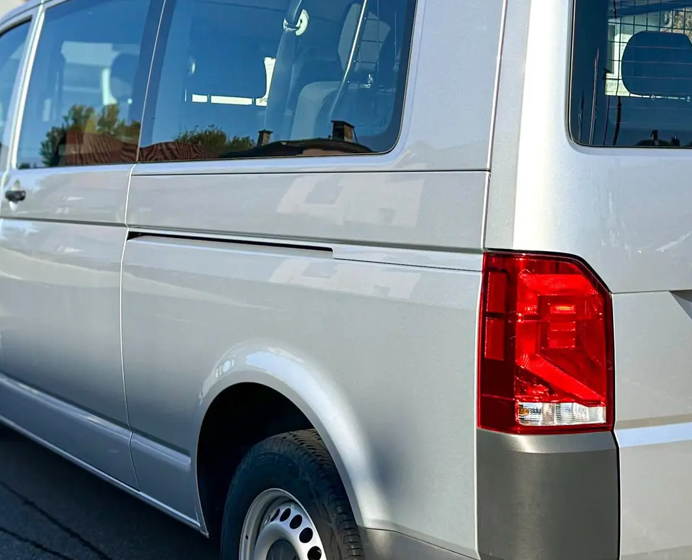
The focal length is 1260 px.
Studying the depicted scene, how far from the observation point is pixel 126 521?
5207 mm

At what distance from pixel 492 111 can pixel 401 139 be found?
0.30 meters

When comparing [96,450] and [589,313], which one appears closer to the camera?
[589,313]

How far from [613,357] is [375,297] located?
1.94ft

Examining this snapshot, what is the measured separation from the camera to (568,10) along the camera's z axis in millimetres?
2528

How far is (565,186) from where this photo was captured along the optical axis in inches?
95.7

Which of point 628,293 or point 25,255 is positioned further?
point 25,255

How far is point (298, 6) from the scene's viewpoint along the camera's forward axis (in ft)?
11.0

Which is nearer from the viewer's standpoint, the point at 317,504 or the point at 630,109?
the point at 630,109

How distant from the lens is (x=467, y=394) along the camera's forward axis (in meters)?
2.54

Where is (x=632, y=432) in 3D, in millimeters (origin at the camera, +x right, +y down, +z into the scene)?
(575, 307, 2474)

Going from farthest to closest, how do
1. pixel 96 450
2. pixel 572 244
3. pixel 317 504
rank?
pixel 96 450 → pixel 317 504 → pixel 572 244

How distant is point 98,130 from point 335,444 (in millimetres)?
1885

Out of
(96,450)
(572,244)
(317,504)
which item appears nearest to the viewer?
(572,244)

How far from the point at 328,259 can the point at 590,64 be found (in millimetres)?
816

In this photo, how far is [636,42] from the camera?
259 centimetres

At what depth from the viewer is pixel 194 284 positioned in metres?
3.58

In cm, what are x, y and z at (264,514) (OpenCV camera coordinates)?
(-21, 62, 335)

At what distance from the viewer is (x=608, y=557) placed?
8.10 feet

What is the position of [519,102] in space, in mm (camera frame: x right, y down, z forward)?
(350, -359, 2506)

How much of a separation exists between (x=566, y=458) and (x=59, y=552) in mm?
2912

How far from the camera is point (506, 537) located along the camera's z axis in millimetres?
2475

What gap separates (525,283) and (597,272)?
15 centimetres
